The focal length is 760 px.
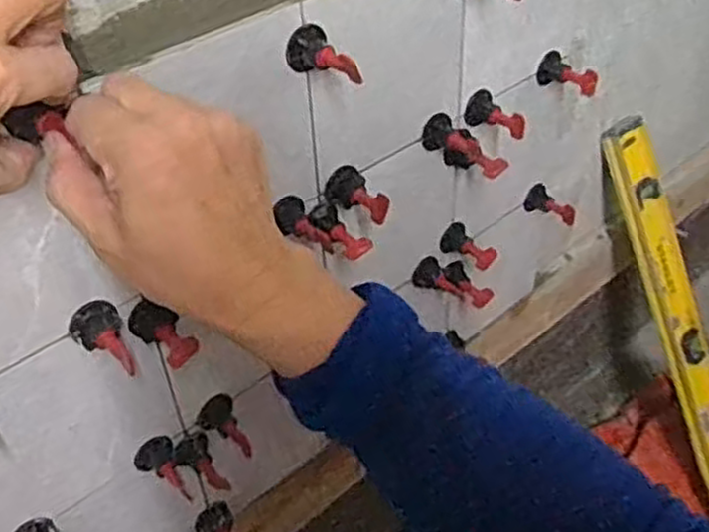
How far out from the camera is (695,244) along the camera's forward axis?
4.772 feet

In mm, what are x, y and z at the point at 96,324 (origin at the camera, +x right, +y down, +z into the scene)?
(-162, 36, 473)

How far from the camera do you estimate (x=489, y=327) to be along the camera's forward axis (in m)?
0.89

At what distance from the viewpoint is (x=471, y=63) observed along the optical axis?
2.009ft

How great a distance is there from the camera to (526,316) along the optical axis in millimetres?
938

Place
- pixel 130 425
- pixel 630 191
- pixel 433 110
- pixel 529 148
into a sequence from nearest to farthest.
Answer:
pixel 130 425
pixel 433 110
pixel 529 148
pixel 630 191

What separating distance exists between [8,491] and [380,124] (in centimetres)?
36.7

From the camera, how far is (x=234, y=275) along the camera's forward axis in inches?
12.96

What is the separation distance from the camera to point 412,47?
559 mm

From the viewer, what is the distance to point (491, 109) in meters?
0.64

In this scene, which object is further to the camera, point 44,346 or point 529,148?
point 529,148

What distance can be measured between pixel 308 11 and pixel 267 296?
0.22 m

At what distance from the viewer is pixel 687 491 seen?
1130 mm

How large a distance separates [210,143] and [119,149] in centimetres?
3.9

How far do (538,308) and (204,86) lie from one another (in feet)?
2.01

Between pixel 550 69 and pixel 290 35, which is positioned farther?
pixel 550 69

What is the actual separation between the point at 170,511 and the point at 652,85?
0.69m

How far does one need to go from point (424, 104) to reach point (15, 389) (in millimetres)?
361

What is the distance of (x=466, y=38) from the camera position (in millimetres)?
594

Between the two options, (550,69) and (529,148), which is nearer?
(550,69)

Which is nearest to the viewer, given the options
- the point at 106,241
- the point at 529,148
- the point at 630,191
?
the point at 106,241

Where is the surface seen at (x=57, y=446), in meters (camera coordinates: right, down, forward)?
(-0.200, 0.121, 0.508)

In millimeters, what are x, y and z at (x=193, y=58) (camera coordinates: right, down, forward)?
(-93, -120, 433)
